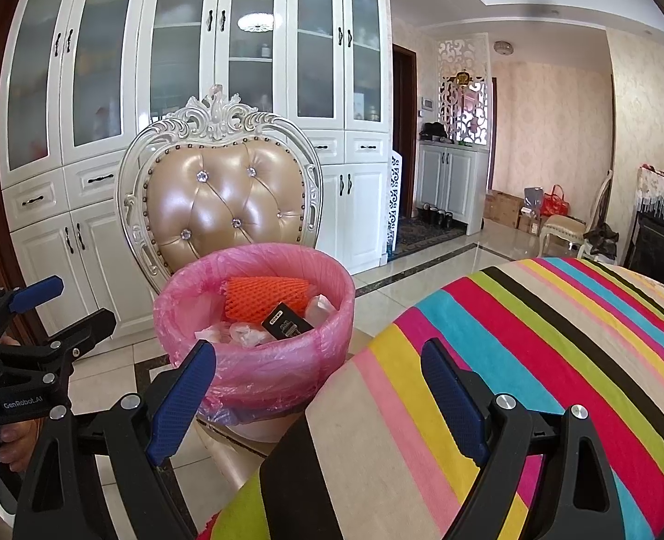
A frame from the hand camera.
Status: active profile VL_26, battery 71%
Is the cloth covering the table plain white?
No, the cloth has stripes in many colours.
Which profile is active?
The active profile is VL_26.
i need the depth for the ornate beige chair at (224, 203)
Report lengths in mm.
It's about 605 millimeters away.
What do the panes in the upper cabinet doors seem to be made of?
Frosted glass
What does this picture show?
A room with a bin lined with a pink plastic bag on an ornate chair, beside a table with a multicoloured cloth, with white cabinets behind and dark gripper jaws in front.
How far away does the striped cloth at (524, 356) sit from the point where this was shot, in mm?
Maybe 265 millimeters.
